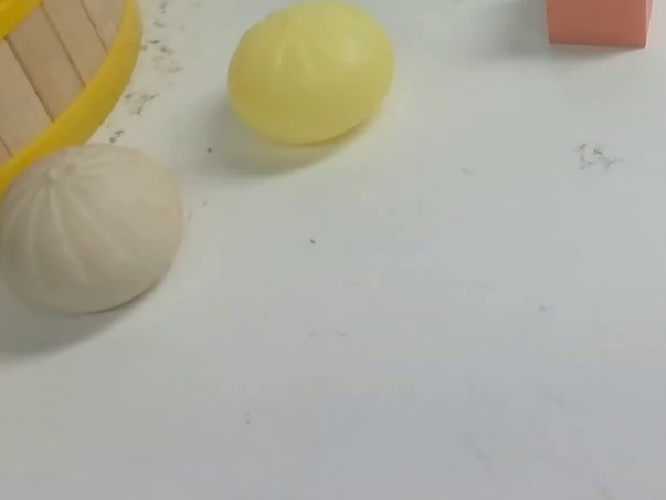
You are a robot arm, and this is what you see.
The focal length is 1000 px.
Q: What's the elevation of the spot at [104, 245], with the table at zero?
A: 1.0 in
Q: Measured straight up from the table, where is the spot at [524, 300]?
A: 0.0 in
